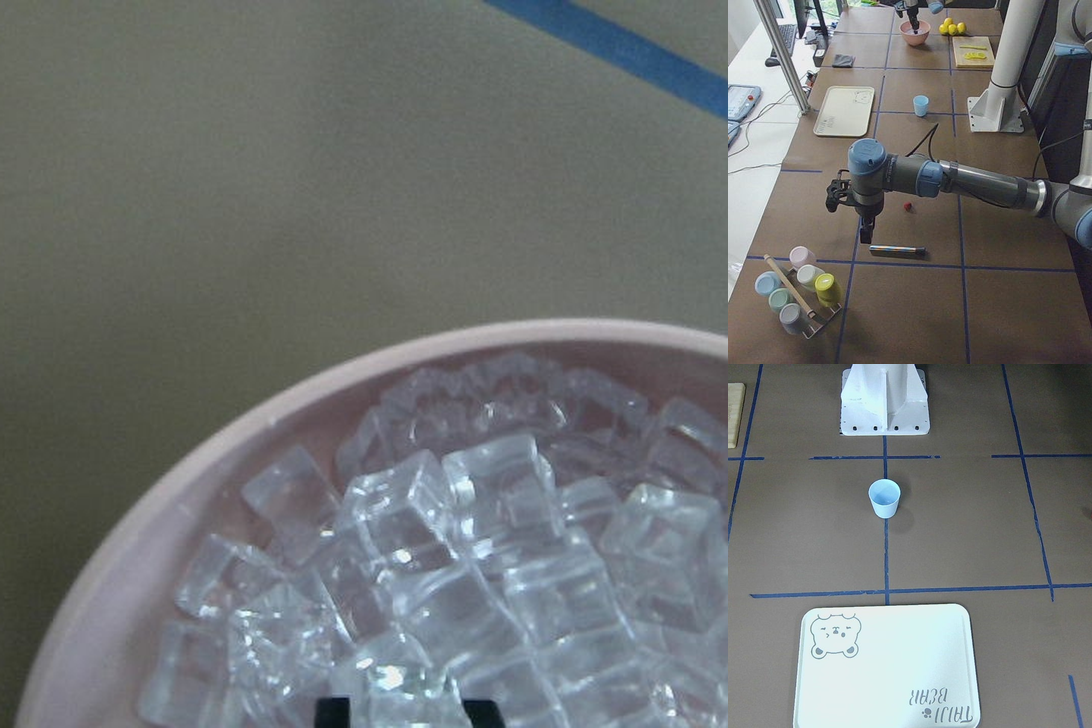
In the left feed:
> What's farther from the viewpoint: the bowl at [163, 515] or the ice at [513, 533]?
The ice is deeper.
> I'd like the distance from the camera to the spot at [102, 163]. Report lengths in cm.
The depth is 20.1 cm.
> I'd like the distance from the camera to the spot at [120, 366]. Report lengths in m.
Maybe 0.212 m.
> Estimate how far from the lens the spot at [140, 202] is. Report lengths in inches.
8.0 in from the camera.
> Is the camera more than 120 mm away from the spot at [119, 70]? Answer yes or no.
yes
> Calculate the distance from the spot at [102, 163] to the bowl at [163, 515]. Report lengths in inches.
roughly 4.8 in
